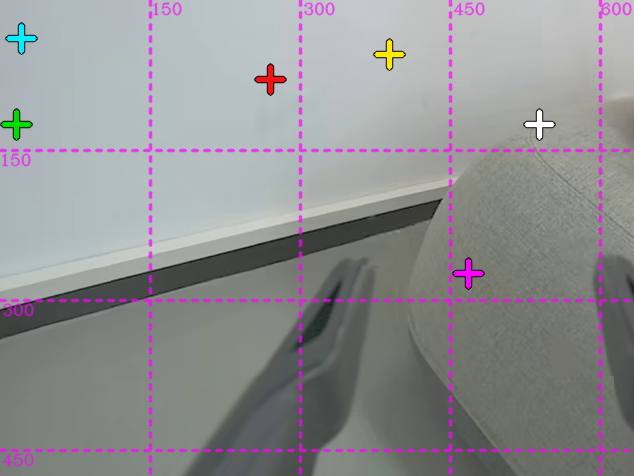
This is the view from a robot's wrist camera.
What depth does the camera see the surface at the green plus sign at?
approximately 48.0 cm
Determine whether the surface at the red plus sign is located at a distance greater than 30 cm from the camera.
yep
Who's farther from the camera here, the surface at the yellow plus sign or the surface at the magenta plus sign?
the surface at the yellow plus sign
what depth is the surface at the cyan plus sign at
approximately 44.1 cm
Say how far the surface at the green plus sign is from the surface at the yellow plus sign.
approximately 33.7 cm
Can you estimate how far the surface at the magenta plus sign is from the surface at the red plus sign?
approximately 27.0 cm
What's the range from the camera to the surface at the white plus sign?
approximately 41.9 cm
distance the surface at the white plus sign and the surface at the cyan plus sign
approximately 38.1 cm
